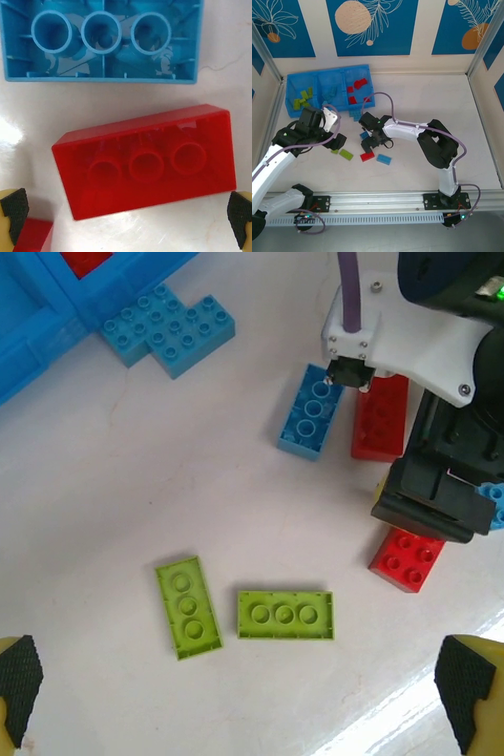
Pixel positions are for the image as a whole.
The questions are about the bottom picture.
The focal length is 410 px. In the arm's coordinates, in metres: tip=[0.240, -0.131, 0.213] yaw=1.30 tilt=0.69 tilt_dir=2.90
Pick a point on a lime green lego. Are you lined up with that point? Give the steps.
Lime green lego: at (188, 606)
Where the gripper would land, going straight down: (242, 623)
Offset right in the image ≈ -0.036 m
Offset up in the image ≈ 0.012 m
Image right, in the arm's axes = (cos(yaw), sin(yaw)) = (cos(1.30), sin(1.30)) = (0.267, 0.964)
Image up, in the arm's axes = (-sin(yaw), cos(yaw)) = (-0.964, 0.267)
Move = offset right * image right + offset up * image up = -0.036 * (0.267, 0.964) + 0.012 * (-0.964, 0.267) = (-0.021, -0.032) m
New position = tip + move = (0.240, -0.131) + (-0.021, -0.032) = (0.219, -0.163) m
Distance to move = sqrt((-0.021)^2 + (-0.032)^2) = 0.038 m
Lined up (within 0.02 m)? 0.038 >= 0.02, so no
